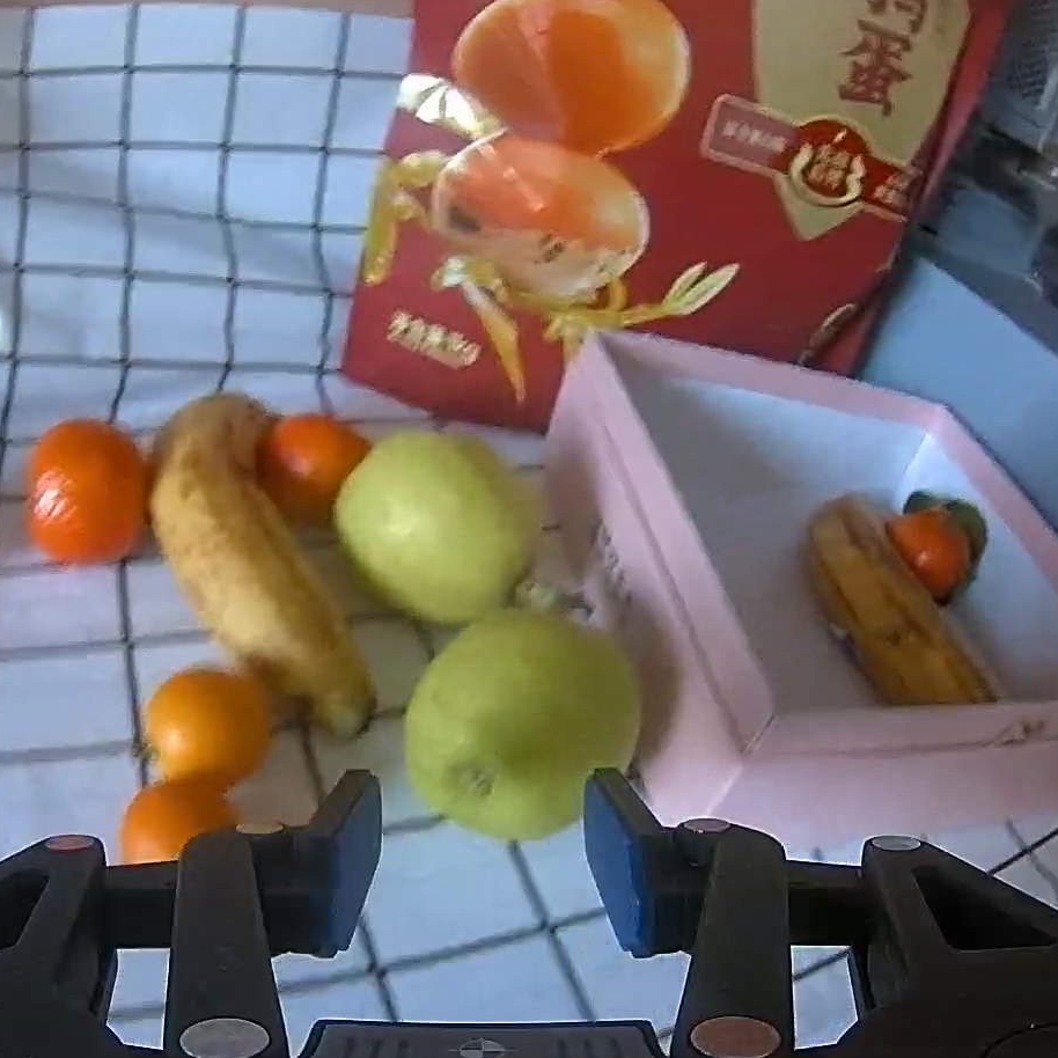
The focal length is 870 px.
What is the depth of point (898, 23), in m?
0.275
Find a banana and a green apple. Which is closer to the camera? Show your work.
Banana: pixel (259, 595), depth ≈ 23.7 cm
Green apple: pixel (530, 700), depth ≈ 20.3 cm
Compare the depths: 20.3 < 23.7
Answer: green apple
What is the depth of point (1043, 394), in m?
0.337
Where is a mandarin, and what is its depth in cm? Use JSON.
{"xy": [86, 476], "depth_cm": 24.8}
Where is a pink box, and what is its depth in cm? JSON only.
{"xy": [704, 580], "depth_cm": 23.2}
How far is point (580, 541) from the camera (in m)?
0.321
